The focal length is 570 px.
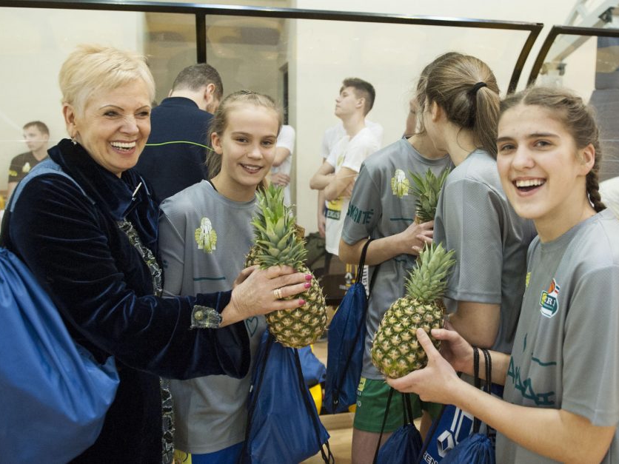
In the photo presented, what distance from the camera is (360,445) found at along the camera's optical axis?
2.62m

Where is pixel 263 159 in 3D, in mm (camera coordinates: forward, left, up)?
(2180, 173, 275)

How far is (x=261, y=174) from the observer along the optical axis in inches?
85.9

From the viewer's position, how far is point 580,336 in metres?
1.31

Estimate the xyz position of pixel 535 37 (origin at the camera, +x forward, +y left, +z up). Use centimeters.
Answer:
(411, -163, 140)

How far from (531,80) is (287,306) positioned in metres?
3.57

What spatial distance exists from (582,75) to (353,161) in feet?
6.63

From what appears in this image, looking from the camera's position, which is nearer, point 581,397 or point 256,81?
point 581,397

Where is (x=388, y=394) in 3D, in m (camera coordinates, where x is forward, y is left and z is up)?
(2.51, -0.34, -0.71)

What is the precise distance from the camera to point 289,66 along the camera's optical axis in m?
4.08

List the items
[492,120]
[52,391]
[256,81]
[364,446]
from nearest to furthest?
[52,391]
[492,120]
[364,446]
[256,81]

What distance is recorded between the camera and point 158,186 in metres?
2.96

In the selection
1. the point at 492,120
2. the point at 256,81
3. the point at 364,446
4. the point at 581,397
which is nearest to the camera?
the point at 581,397

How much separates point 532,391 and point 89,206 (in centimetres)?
131

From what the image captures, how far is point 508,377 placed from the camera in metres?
1.66

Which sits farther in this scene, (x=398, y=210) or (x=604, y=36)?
(x=604, y=36)

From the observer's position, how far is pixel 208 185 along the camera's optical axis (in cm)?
222

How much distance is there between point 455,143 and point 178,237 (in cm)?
105

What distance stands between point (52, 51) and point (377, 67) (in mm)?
2213

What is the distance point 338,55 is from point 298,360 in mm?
2649

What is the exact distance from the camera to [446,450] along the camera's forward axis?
1.89 m

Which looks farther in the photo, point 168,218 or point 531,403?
point 168,218

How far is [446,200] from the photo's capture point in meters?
1.86
